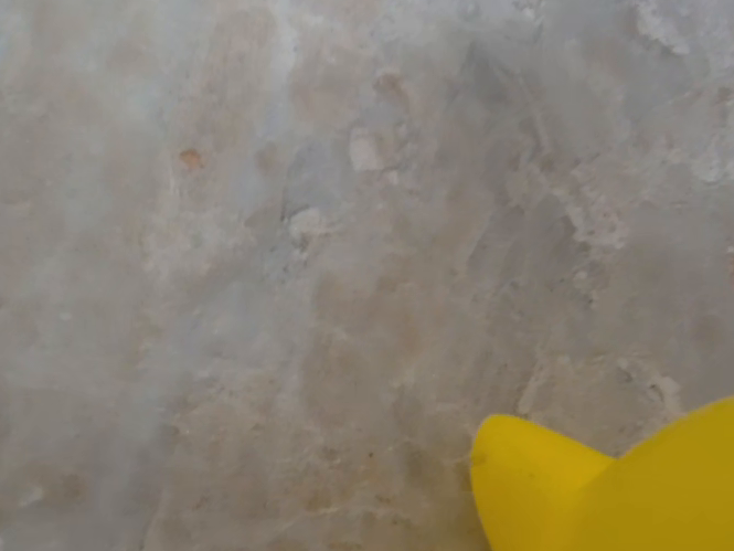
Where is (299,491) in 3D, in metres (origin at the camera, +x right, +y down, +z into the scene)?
(-0.011, 0.033, 0.115)

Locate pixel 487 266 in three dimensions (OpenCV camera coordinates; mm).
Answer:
(21, 0, 137)

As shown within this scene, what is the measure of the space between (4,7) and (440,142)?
0.07 meters

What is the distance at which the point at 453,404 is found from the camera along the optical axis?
13.1cm

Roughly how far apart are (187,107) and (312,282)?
31mm

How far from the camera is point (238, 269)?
0.378ft

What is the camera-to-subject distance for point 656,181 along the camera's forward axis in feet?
0.52

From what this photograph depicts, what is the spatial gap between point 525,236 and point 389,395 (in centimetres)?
3.9

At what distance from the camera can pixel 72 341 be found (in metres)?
0.10

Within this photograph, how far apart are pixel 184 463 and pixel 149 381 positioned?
0.042 feet

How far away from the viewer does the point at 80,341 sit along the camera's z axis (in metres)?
0.10

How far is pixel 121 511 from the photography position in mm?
102

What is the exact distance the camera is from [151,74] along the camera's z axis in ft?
0.37

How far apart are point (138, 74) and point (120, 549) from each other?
0.07 meters

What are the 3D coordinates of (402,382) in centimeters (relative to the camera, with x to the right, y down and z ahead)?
(0.5, 1.8, 12.6)

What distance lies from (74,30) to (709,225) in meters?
0.13

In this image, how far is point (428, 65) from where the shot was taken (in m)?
0.14

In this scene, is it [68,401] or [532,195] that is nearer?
[68,401]

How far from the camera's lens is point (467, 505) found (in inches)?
5.11
